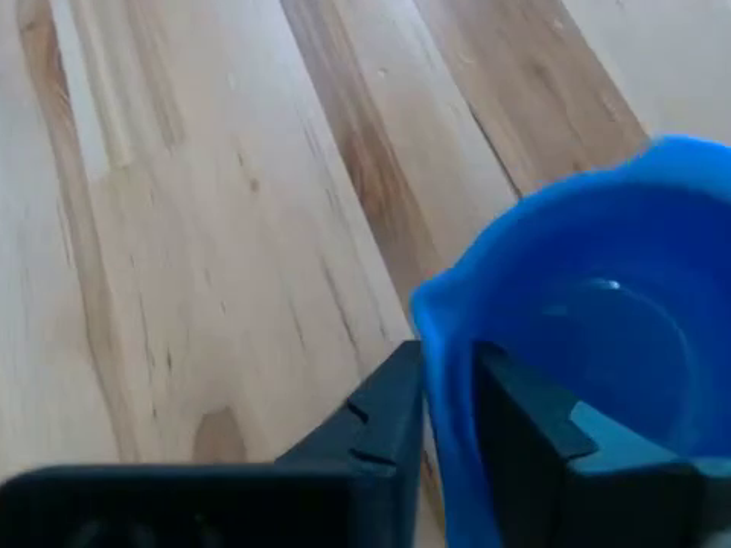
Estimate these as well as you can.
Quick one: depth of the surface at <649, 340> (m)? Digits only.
0.114
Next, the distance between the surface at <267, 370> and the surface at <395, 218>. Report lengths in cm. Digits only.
6.0
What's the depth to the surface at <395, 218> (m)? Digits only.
0.154
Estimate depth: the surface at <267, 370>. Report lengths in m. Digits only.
0.150
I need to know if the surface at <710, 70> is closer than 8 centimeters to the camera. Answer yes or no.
No.
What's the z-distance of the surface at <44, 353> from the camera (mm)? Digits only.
169
